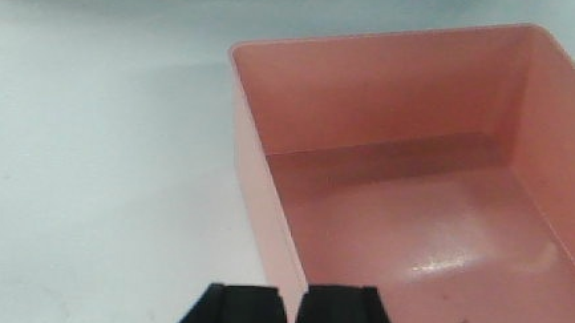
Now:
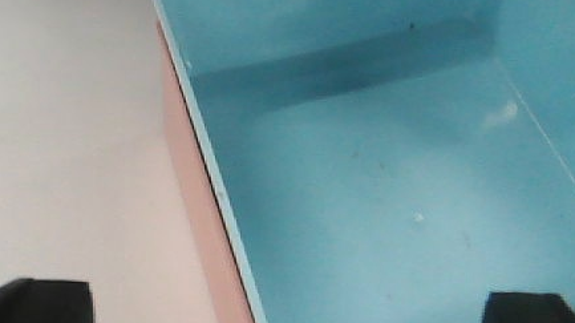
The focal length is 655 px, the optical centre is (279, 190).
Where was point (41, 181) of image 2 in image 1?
[126, 207]
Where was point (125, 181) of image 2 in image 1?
[201, 206]
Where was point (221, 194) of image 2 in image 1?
moved
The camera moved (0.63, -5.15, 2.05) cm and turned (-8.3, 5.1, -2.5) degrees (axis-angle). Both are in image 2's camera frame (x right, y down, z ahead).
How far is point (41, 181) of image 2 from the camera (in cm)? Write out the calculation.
Match in image 1: (126, 207)
Lens distortion: small
With the camera's turn undone = (126, 207) rotated by (8.3, -5.1, 2.5) degrees = (63, 103)
Disparity in y = 103 - 181 = -78 px
Pixels from centre = 103 - 190 = -87 px
Depth = (focal length * move down - pixels from centre * move ahead) / disparity = (655 * (-5.15) - (-87) * 2.05) / (-78) = (-3373.25 - (-178.35)) / (-78) = -3194.9 / (-78) = 41.0 cm
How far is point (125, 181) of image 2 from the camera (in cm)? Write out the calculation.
Match in image 1: (201, 206)
Lens distortion: small
With the camera's turn undone = (201, 206) rotated by (8.3, -5.1, 2.5) degrees = (142, 105)
Disparity in y = 105 - 181 = -76 px
Pixels from centre = 105 - 190 = -85 px
Depth = (focal length * move down - pixels from centre * move ahead) / disparity = (655 * (-5.15) - (-85) * 2.05) / (-76) = (-3373.25 - (-174.25)) / (-76) = -3199 / (-76) = 42.1 cm
